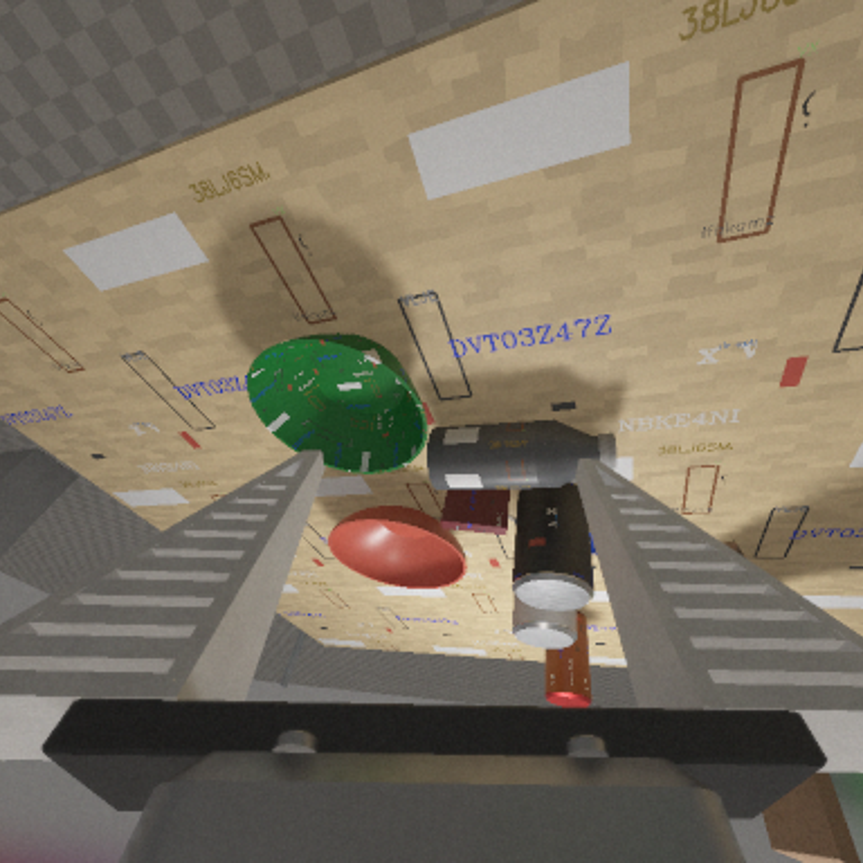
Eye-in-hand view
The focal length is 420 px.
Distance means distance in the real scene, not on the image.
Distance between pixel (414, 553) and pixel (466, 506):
17 cm
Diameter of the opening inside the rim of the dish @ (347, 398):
14 cm
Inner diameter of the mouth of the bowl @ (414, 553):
16 cm
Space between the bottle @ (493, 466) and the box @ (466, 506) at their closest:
5 cm
